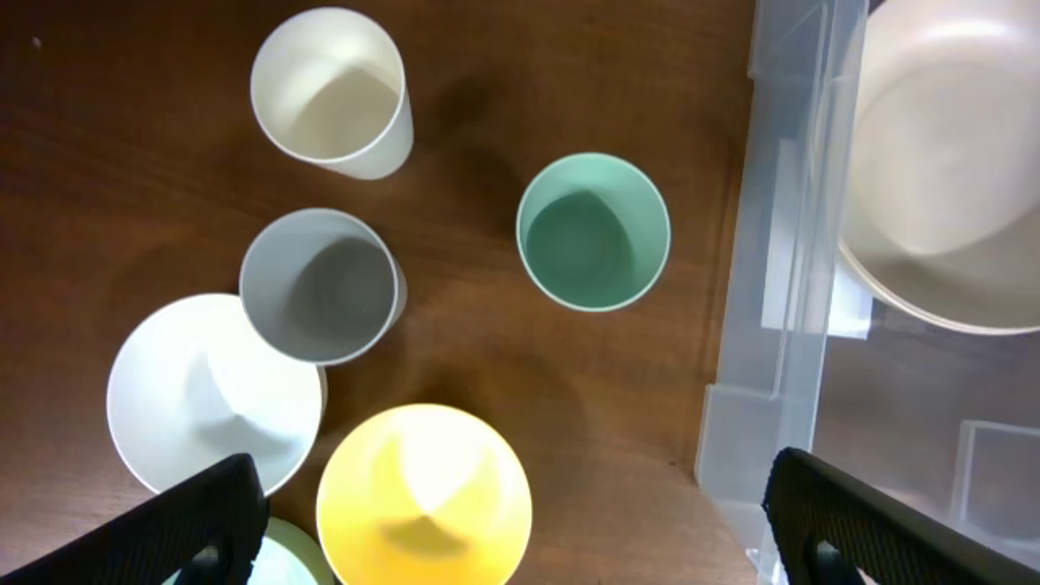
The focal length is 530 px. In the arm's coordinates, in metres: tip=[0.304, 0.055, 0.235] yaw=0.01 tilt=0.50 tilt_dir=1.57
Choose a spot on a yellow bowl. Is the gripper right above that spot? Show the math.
Yellow bowl: at (424, 493)
Spot straight below the gripper: (516, 364)
Error right in the picture ≈ -0.058 m
Error up in the picture ≈ -0.081 m
Picture right, in the arm's axes = (cos(yaw), sin(yaw)) = (cos(0.01), sin(0.01)) = (1.000, 0.010)
Picture up, in the arm's axes = (-sin(yaw), cos(yaw)) = (-0.010, 1.000)
Move = error right × picture right + error up × picture up = -0.058 × (1.000, 0.010) + (-0.081) × (-0.010, 1.000) = (-0.057, -0.082) m
Target = tip + move = (0.304, 0.055) + (-0.057, -0.082) = (0.247, -0.027) m
Length of the move = √((-0.057)² + (-0.082)²) = 0.100 m
Lined up (within 0.02 m)? 0.100 ≥ 0.02, so no
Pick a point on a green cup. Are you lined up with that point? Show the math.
Green cup: at (593, 228)
Spot straight below the gripper: (516, 364)
Error right in the picture ≈ 0.049 m
Error up in the picture ≈ 0.088 m
Picture right, in the arm's axes = (cos(yaw), sin(yaw)) = (cos(0.01), sin(0.01)) = (1.000, 0.010)
Picture up, in the arm's axes = (-sin(yaw), cos(yaw)) = (-0.010, 1.000)
Move = error right × picture right + error up × picture up = 0.049 × (1.000, 0.010) + 0.088 × (-0.010, 1.000) = (0.048, 0.088) m
Target = tip + move = (0.304, 0.055) + (0.048, 0.088) = (0.352, 0.143) m
Length of the move = √(0.048² + 0.088²) = 0.100 m
Lined up (within 0.02 m)? 0.100 ≥ 0.02, so no
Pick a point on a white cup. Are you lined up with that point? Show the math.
White cup: at (327, 82)
Spot straight below the gripper: (516, 364)
Error right in the picture ≈ -0.114 m
Error up in the picture ≈ 0.169 m
Picture right, in the arm's axes = (cos(yaw), sin(yaw)) = (cos(0.01), sin(0.01)) = (1.000, 0.010)
Picture up, in the arm's axes = (-sin(yaw), cos(yaw)) = (-0.010, 1.000)
Move = error right × picture right + error up × picture up = -0.114 × (1.000, 0.010) + 0.169 × (-0.010, 1.000) = (-0.116, 0.168) m
Target = tip + move = (0.304, 0.055) + (-0.116, 0.168) = (0.188, 0.223) m
Length of the move = √((-0.116)² + 0.168²) = 0.204 m
Lined up (within 0.02 m)? 0.204 ≥ 0.02, so no
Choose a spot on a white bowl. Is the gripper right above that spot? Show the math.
White bowl: at (215, 398)
Spot straight below the gripper: (516, 364)
Error right in the picture ≈ -0.192 m
Error up in the picture ≈ -0.023 m
Picture right, in the arm's axes = (cos(yaw), sin(yaw)) = (cos(0.01), sin(0.01)) = (1.000, 0.010)
Picture up, in the arm's axes = (-sin(yaw), cos(yaw)) = (-0.010, 1.000)
Move = error right × picture right + error up × picture up = -0.192 × (1.000, 0.010) + (-0.023) × (-0.010, 1.000) = (-0.192, -0.025) m
Target = tip + move = (0.304, 0.055) + (-0.192, -0.025) = (0.112, 0.030) m
Length of the move = √((-0.192)² + (-0.025)²) = 0.194 m
Lined up (within 0.02 m)? 0.194 ≥ 0.02, so no
